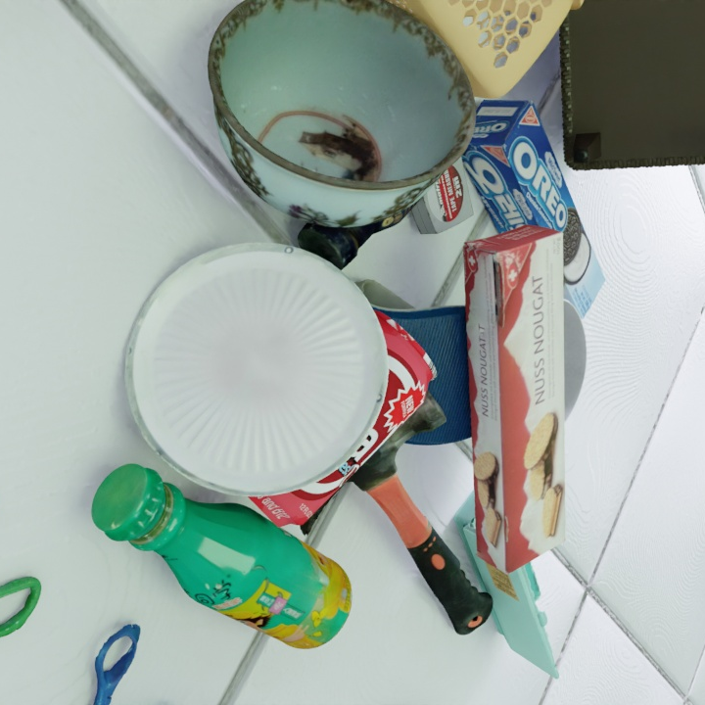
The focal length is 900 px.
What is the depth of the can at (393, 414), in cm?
58.6
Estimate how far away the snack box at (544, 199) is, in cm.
81.3
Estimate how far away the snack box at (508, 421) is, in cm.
70.4
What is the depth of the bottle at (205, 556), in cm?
58.5
